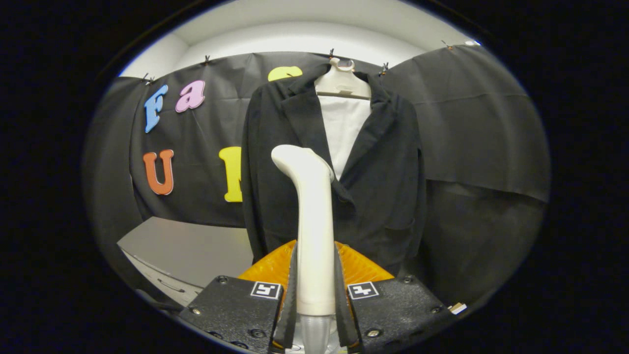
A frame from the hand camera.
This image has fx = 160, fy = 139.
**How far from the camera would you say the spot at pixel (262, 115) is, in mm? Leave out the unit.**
265

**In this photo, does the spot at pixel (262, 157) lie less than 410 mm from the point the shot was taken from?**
yep

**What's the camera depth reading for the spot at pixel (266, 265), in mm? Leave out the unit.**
92

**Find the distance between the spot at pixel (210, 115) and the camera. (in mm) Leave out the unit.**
585

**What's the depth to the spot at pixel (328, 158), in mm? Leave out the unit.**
268

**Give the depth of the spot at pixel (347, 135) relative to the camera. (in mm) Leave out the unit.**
292

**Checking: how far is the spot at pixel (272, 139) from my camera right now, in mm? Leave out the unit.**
265

